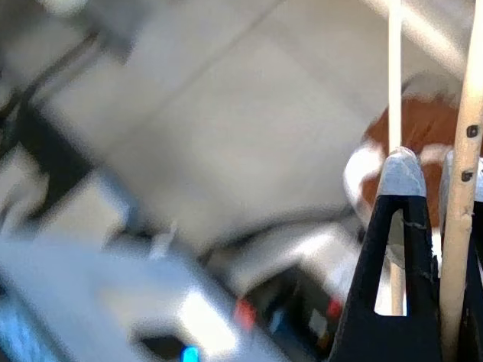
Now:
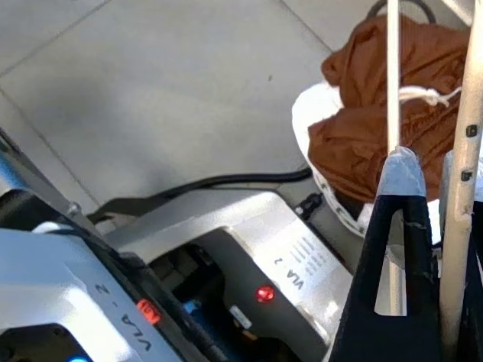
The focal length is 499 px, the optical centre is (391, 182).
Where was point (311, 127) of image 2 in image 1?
[361, 180]
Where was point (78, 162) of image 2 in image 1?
[176, 212]
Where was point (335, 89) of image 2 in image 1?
[376, 150]
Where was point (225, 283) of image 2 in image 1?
[304, 298]
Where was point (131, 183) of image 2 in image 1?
[220, 225]
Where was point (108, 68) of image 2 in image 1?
[192, 137]
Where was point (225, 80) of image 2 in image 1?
[284, 139]
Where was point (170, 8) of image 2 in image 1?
[235, 84]
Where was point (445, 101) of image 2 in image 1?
hidden
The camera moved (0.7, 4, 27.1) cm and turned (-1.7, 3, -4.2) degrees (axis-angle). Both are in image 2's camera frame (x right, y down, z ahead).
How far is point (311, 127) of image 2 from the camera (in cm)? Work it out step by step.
Match in image 1: (361, 180)
Lens distortion: small
With the camera's turn undone = (361, 180) rotated by (1.7, -3, 4.2) degrees = (335, 162)
Parallax in y = 162 - 127 = 35 px
Pixels from centre = 162 - 182 = -20 px
Depth = (focal length * move down - pixels from centre * move ahead) / parallax = (499 * 4 - (-20) * 27.1) / 35 = (1996 - (-542)) / 35 = 2538 / 35 = 72.5 cm
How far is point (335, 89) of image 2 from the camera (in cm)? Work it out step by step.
Match in image 1: (376, 150)
Lens distortion: small
With the camera's turn undone = (376, 150) rotated by (1.7, -3, 4.2) degrees = (353, 133)
Parallax in y = 133 - 89 = 44 px
Pixels from centre = 133 - 182 = -49 px
Depth = (focal length * move down - pixels from centre * move ahead) / parallax = (499 * 4 - (-49) * 27.1) / 44 = (1996 - (-1327.9)) / 44 = 3323.9 / 44 = 75.5 cm
